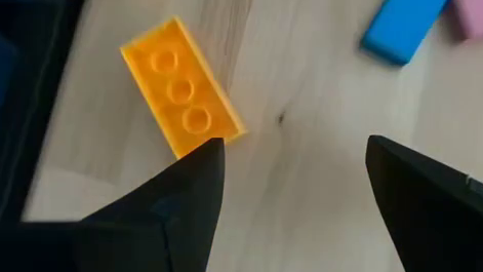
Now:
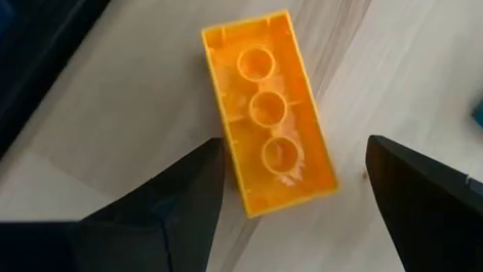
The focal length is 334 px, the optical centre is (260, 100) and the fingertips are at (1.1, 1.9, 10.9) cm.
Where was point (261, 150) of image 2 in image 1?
[182, 120]
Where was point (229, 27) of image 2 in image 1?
[139, 42]
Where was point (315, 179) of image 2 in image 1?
[222, 129]
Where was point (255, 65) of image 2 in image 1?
[166, 63]
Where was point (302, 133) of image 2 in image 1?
[208, 101]
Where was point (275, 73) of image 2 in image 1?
[180, 65]
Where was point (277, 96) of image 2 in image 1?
[184, 81]
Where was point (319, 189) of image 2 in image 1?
[227, 135]
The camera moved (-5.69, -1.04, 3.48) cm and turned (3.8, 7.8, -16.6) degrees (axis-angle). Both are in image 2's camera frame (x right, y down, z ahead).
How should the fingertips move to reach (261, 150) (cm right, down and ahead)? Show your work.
Same point in image 1: (182, 120)
Lens distortion: small
Without the rotation = (182, 120) rotated by (-3.8, -7.8, 16.6) degrees = (126, 112)
Parallax in x = 126 - 261 = -135 px
Pixels from centre = 126 - 260 = -134 px
Depth = (focal length * move right - pixels from centre * move ahead) / parallax = (334 * (-5.69) - (-134) * 3.48) / (-135) = (-1900.46 - (-466.32)) / (-135) = -1434.14 / (-135) = 10.6 cm
Right of the camera = (x - centre x) * depth / focal length = (261 - 260) * 10.6 / 334 = 0.0 cm
Down from the camera = (y - centre y) * depth / focal length = (150 - 100) * 10.6 / 334 = 1.6 cm
Offset = (right, down, depth) - fingertips = (0.0, 1.6, 10.6) - (1.1, 1.9, 10.9) = (-1.1, -0.3, -0.3) cm
Between the fingers? yes
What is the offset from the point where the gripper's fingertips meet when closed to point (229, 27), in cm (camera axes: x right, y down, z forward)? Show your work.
Same point in image 1: (139, 42)
Lens distortion: small
Without the rotation = (139, 42) rotated by (-3.8, -7.8, 16.6) degrees = (107, 22)
Parallax in x = 107 - 229 = -122 px
Pixels from centre = 107 - 260 = -153 px
Depth = (focal length * move right - pixels from centre * move ahead) / parallax = (334 * (-5.69) - (-153) * 3.48) / (-122) = (-1900.46 - (-532.44)) / (-122) = -1368.02 / (-122) = 11.2 cm
Right of the camera = (x - centre x) * depth / focal length = (229 - 260) * 11.2 / 334 = -1.0 cm
Down from the camera = (y - centre y) * depth / focal length = (27 - 100) * 11.2 / 334 = -2.4 cm
Offset = (right, down, depth) - fingertips = (-1.0, -2.4, 11.2) - (1.1, 1.9, 10.9) = (-2.1, -4.3, 0.3) cm
Between the fingers? no
